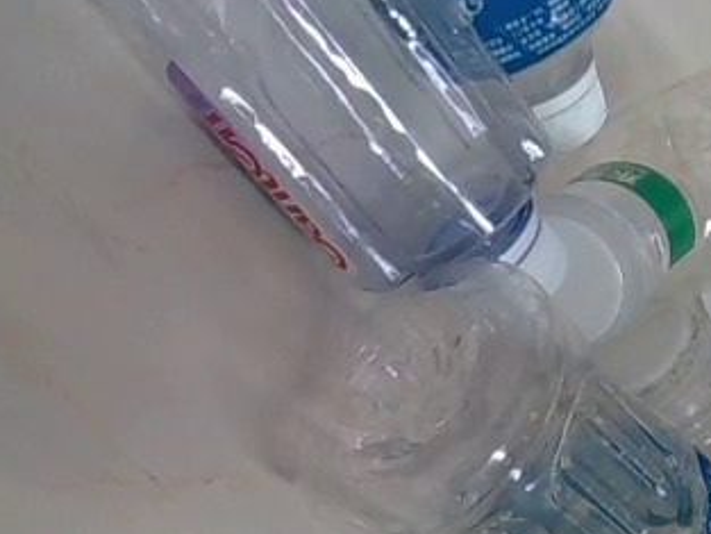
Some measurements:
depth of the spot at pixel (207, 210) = 199 mm
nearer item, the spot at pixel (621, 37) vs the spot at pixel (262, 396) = the spot at pixel (262, 396)
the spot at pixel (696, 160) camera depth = 270 mm
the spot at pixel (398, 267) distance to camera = 202 mm
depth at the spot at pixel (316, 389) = 208 mm
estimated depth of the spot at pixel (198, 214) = 197 mm
